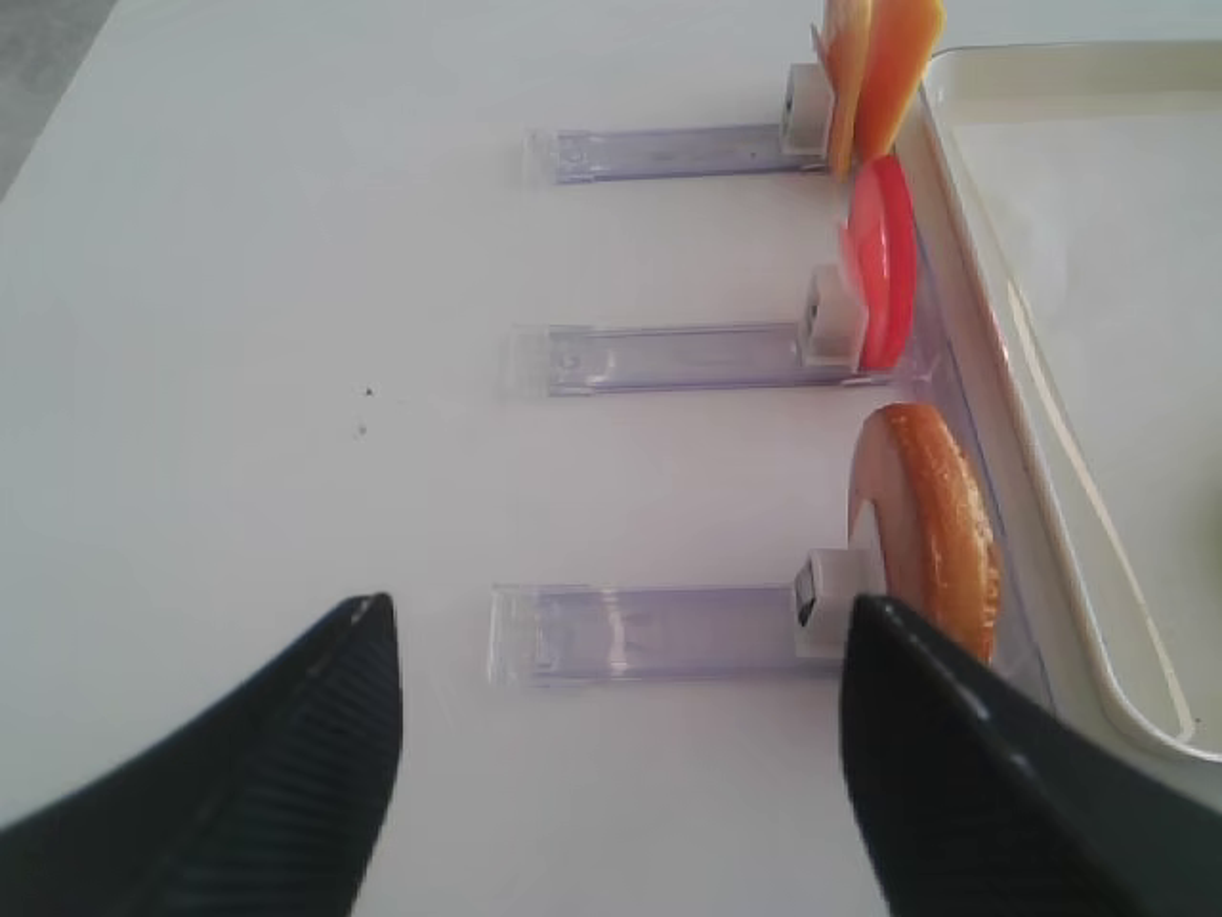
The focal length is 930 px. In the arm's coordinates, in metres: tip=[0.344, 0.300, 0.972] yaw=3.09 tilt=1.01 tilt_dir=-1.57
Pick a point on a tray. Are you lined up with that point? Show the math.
Tray: pixel (1079, 151)
Spot straight below the gripper: (672, 907)
Gap right in the picture ≈ 0.219 m
Gap up in the picture ≈ 0.333 m
Picture right, in the arm's axes = (cos(yaw), sin(yaw)) = (cos(3.09), sin(3.09)) = (-0.999, 0.052)
Picture up, in the arm's axes = (-sin(yaw), cos(yaw)) = (-0.052, -0.999)
Move = gap right * picture right + gap up * picture up = 0.219 * (-0.999, 0.052) + 0.333 * (-0.052, -0.999) = (-0.236, -0.321) m
Target = tip + move = (0.344, 0.300) + (-0.236, -0.321) = (0.108, -0.021) m
Distance to move = sqrt((-0.236)^2 + (-0.321)^2) = 0.398 m
Lined up (within 0.02 m)? 0.398 >= 0.02, so no
